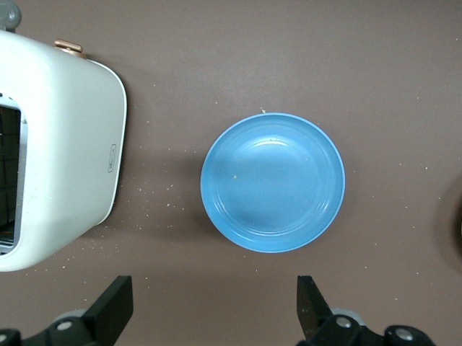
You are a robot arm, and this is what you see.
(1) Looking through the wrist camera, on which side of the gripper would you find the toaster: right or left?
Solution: left
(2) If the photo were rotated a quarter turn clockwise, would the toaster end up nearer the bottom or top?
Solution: top
